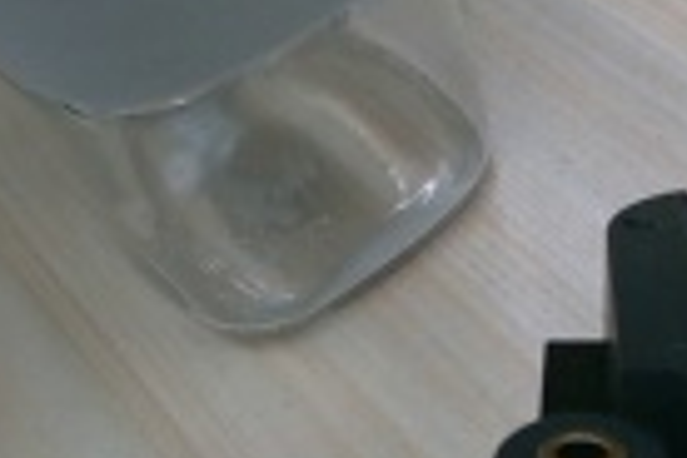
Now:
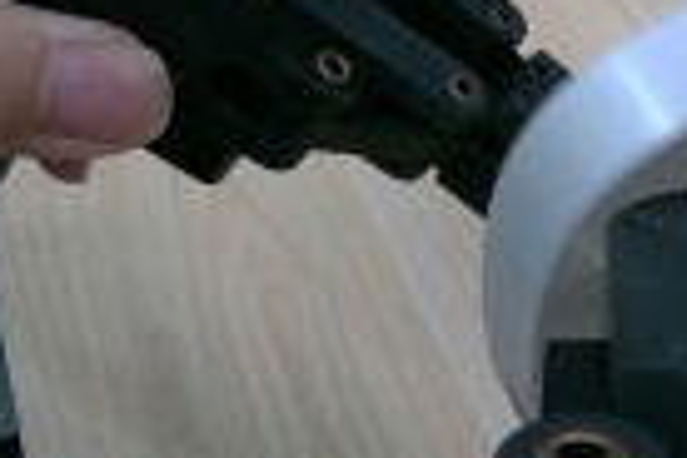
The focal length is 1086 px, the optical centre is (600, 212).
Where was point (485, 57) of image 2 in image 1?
out of view
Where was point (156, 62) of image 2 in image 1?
out of view
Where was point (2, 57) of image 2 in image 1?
out of view
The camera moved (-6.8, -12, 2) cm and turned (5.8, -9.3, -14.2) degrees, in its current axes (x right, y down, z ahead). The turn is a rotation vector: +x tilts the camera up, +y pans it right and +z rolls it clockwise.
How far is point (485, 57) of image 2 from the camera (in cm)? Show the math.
In image 1: out of view, so can't triangulate
Depth ~ 17.9 cm
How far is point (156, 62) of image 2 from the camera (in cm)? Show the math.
In image 1: out of view, so can't triangulate
Depth ~ 14.5 cm
